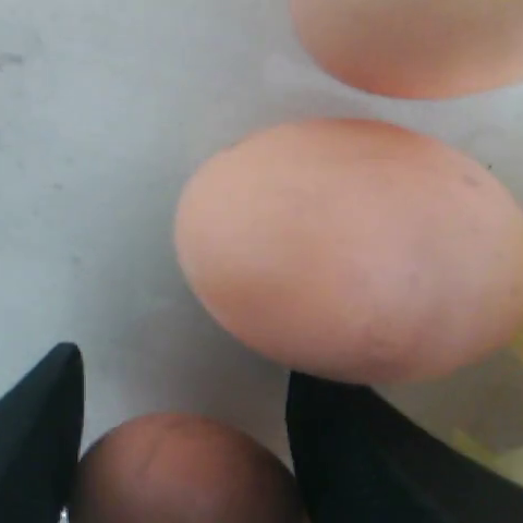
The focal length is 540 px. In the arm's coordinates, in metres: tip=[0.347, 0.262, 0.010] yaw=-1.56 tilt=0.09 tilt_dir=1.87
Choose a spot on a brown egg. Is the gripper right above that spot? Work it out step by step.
Brown egg: pixel (179, 469)
Going straight down, the gripper lands at: (192, 382)
Offset right in the image ≈ 0.000 m
Offset up in the image ≈ 0.003 m
Image right, in the arm's axes = (cos(yaw), sin(yaw)) = (cos(-1.56), sin(-1.56)) = (0.011, -1.000)
Image up, in the arm's axes = (-sin(yaw), cos(yaw)) = (1.000, 0.011)
Move = offset right × image right + offset up × image up = 0.000 × (0.011, -1.000) + 0.003 × (1.000, 0.011) = (0.003, 0.000) m
New position = tip + move = (0.347, 0.262) + (0.003, 0.000) = (0.350, 0.262) m
Distance to move = √(0.003² + 0.000²) = 0.003 m
Lined up (within 0.02 m)? 0.003 < 0.02, so yes
